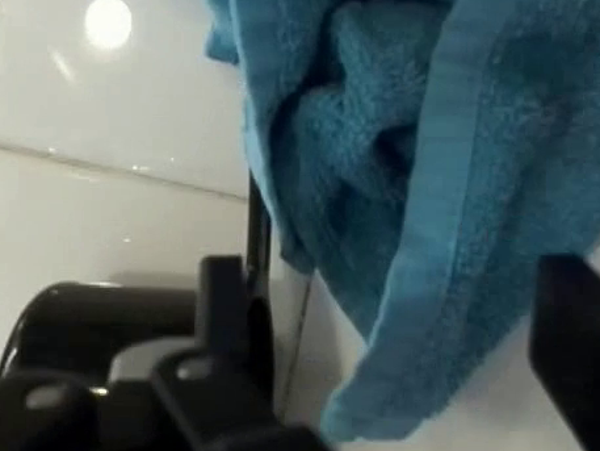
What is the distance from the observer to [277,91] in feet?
0.762

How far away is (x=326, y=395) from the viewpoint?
29.5 cm

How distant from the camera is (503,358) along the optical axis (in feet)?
0.946

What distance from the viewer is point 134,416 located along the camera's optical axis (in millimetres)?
122

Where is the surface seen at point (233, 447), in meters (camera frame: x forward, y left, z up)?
(0.101, 0.007, -0.023)

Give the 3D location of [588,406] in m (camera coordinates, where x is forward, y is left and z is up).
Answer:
(0.148, -0.042, -0.027)

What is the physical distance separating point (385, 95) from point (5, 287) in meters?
0.141

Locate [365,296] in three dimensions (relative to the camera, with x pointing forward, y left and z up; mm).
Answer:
(251, -16, -18)

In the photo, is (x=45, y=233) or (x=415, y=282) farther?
(x=45, y=233)

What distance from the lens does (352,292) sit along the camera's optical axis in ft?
0.828

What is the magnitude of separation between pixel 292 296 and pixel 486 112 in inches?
3.41

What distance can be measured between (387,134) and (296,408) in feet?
0.322

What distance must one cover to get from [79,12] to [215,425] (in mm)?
200

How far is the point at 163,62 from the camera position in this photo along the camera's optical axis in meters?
0.282

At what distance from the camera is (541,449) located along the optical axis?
0.292m

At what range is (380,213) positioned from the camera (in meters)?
0.249

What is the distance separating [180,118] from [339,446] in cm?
11.0

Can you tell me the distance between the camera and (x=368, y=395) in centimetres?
24.1
